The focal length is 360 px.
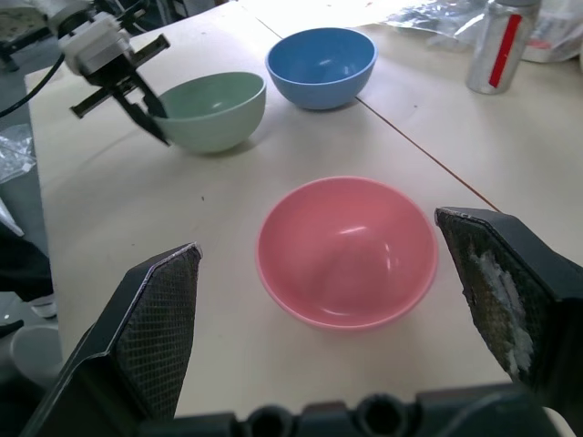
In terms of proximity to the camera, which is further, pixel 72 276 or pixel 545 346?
pixel 72 276

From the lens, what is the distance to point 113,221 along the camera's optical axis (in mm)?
368

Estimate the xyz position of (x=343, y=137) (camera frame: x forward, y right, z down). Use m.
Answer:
(0.405, 0.064, -0.091)

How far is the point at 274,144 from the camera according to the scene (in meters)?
0.410

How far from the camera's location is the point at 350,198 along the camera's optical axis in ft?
0.983

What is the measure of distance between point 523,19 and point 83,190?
0.506 metres

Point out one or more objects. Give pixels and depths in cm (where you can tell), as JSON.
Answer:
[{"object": "sky-blue bowl", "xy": [322, 65], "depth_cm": 49.9}, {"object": "tilted mint-green bowl", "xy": [210, 110]}, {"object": "smooth round pink bowl", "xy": [347, 250], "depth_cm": 29.8}]

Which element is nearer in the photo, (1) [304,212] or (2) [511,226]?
(2) [511,226]

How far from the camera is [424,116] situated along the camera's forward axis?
16.46 inches

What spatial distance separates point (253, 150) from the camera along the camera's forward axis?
40.7 cm

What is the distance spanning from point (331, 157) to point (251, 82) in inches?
5.35

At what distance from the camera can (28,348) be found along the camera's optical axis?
0.419m

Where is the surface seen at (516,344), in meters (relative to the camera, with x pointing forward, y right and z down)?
(0.068, 0.044, 0.024)

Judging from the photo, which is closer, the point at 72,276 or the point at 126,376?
the point at 126,376

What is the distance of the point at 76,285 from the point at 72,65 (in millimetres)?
197

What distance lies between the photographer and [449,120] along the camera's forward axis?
0.412 meters

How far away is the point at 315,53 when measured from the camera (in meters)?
0.491

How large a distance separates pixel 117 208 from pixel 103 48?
0.511 feet
